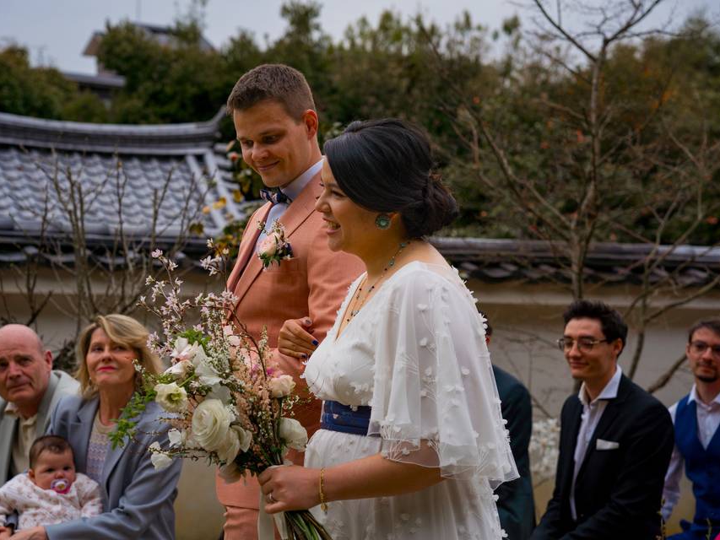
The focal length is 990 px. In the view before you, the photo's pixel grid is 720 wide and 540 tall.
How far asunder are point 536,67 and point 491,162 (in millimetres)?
4441

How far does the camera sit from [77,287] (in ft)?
23.1

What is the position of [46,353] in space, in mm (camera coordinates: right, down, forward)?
(-1705, 453, 5386)

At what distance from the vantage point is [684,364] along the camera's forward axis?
913 cm

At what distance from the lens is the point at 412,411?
7.80 ft

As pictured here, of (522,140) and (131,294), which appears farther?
(522,140)

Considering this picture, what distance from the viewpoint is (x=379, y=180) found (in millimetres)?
2559

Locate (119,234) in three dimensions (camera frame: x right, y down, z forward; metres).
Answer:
(-1.84, -0.27, 7.56)

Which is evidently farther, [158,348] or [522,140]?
[522,140]

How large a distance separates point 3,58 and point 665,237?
12.7 meters

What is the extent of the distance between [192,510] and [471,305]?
168 inches

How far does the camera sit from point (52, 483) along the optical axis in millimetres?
4475

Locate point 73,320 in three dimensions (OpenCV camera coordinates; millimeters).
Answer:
(-2262, 397, 7820)

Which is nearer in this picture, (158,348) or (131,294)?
(158,348)

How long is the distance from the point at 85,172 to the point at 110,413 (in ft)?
19.9

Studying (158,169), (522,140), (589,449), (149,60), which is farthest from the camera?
(149,60)

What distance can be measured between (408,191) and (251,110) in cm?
78

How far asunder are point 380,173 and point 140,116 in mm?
16019

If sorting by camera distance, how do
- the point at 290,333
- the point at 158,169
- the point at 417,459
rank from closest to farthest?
the point at 417,459, the point at 290,333, the point at 158,169

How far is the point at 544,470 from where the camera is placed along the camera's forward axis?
7443 millimetres

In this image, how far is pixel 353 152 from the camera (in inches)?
101

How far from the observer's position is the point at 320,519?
2.65 m

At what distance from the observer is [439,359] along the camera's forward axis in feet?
7.83
